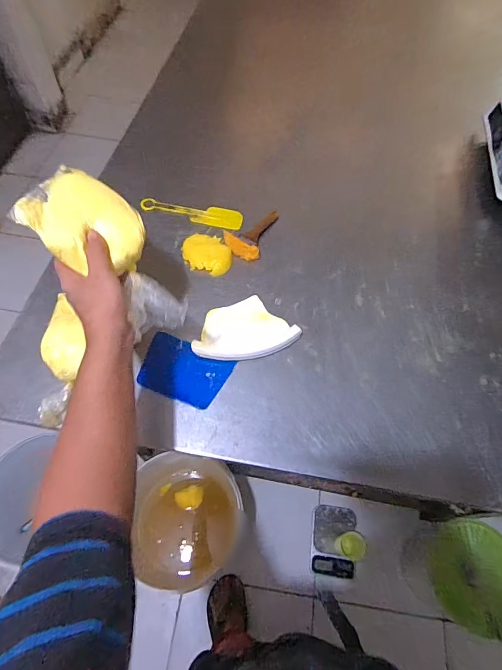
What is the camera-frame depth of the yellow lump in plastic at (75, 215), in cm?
42.0
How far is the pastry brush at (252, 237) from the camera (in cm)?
69.0
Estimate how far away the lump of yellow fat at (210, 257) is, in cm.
65.0
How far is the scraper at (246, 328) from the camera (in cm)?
57.6
